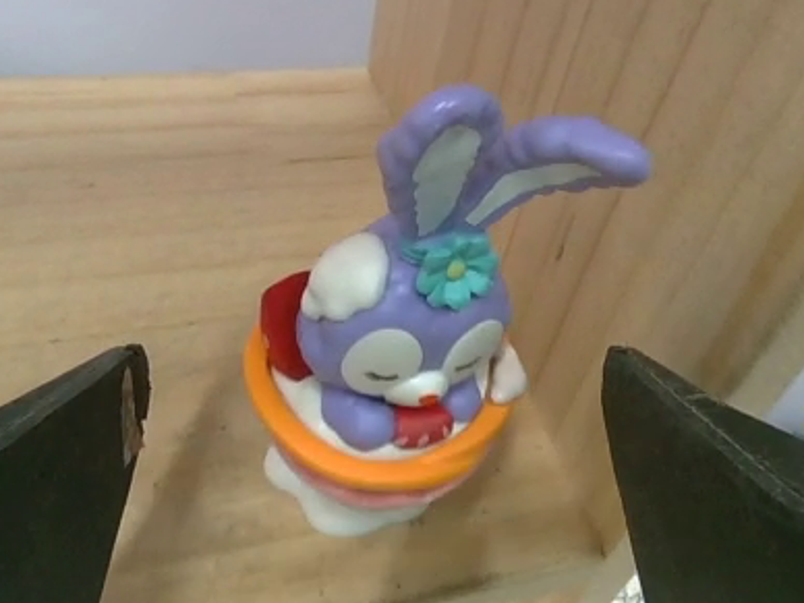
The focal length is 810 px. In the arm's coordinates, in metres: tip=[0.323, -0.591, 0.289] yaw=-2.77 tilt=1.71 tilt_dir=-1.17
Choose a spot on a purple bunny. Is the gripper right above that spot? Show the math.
Purple bunny: pixel (405, 318)
Going straight down, the gripper lands at: (372, 369)
Error right in the image ≈ 0.002 m
Error up in the image ≈ -0.009 m, ignoring height (the point only appears above the landing spot because of the viewpoint)
Image right, in the arm's axes = (cos(yaw), sin(yaw)) = (cos(-2.77), sin(-2.77)) = (-0.932, -0.363)
Image up, in the arm's axes = (-sin(yaw), cos(yaw)) = (0.363, -0.932)
Move = error right × image right + error up × image up = 0.002 × (-0.932, -0.363) + (-0.009) × (0.363, -0.932) = (-0.005, 0.008) m
Goal = tip + move = (0.323, -0.591) + (-0.005, 0.008) = (0.318, -0.583) m
Length of the move = √((-0.005)² + 0.008²) = 0.009 m
Lined up (within 0.02 m)? 0.009 < 0.02, so yes
